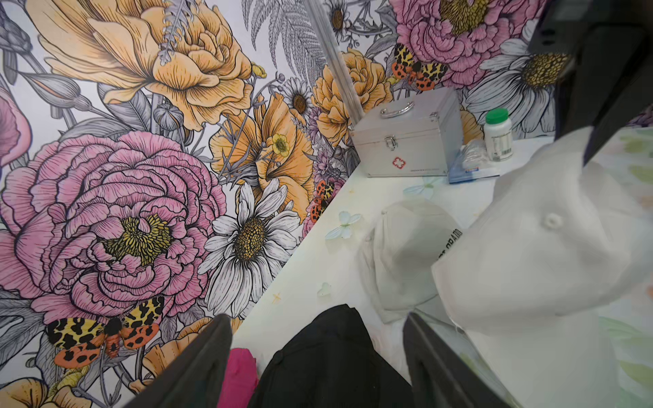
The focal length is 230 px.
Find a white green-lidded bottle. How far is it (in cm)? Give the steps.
Position in the image: (497, 129)
Endpoints: (497, 108), (498, 160)
Size in the image = √((498 − 497)² + (160 − 108)²) = 52 px
Actual size ≈ 11.1 cm
Depth = focal length × actual size ÷ size in the image = 230 × 11.1 ÷ 52 = 49.1 cm
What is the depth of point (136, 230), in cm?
42.5
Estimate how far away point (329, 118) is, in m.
0.784
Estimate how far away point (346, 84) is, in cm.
80.5
